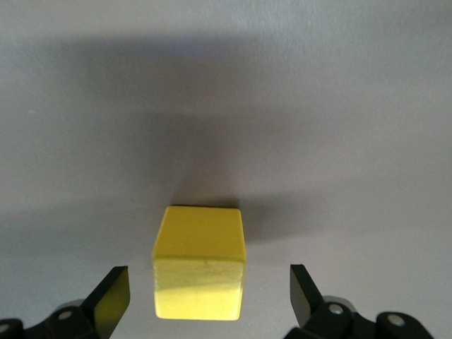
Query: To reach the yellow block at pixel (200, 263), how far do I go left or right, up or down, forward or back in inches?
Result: left 0.1 inches, up 0.5 inches and back 0.7 inches
